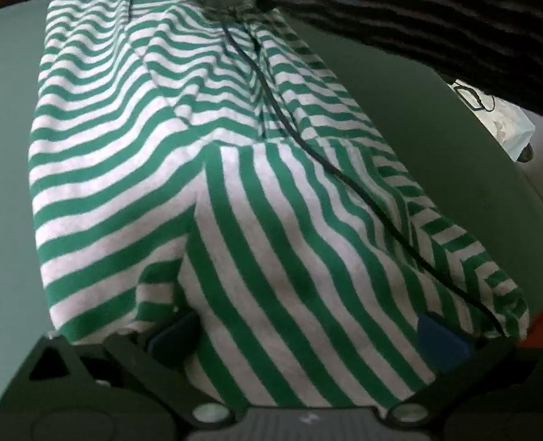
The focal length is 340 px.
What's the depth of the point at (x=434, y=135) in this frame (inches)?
Approximately 13.5 inches

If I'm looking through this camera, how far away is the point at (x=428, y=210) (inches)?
Approximately 8.7 inches

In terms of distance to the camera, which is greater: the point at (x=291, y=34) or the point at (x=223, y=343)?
The point at (x=291, y=34)

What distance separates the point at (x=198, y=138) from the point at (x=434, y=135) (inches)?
Approximately 10.8 inches

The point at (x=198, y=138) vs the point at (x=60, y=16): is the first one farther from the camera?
No

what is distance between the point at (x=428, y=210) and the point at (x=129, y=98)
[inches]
Approximately 8.7 inches

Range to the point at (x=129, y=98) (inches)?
Approximately 8.0 inches

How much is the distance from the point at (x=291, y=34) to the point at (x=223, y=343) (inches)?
Approximately 12.0 inches

